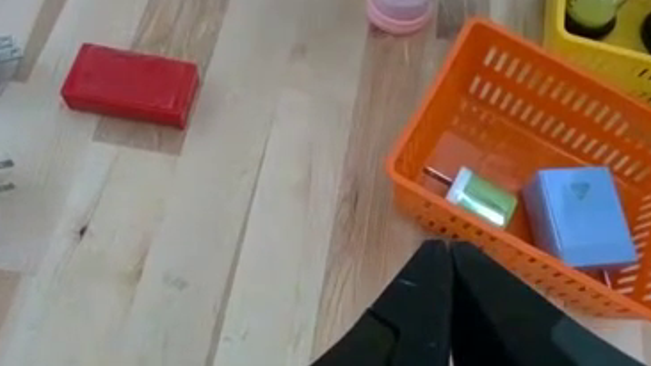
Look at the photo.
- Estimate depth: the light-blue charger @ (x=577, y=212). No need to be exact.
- 29 centimeters from the camera.
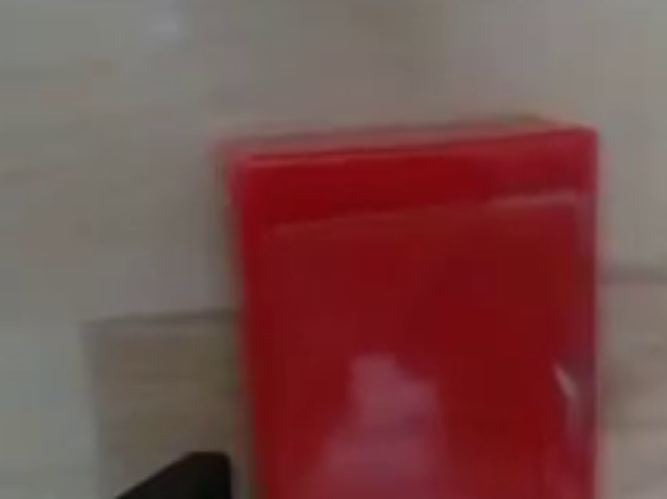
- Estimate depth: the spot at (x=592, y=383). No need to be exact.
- 10 centimeters from the camera.
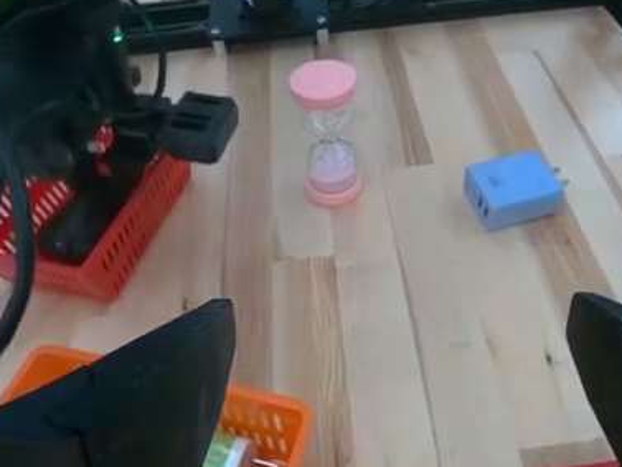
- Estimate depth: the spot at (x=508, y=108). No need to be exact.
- 46 centimeters from the camera.
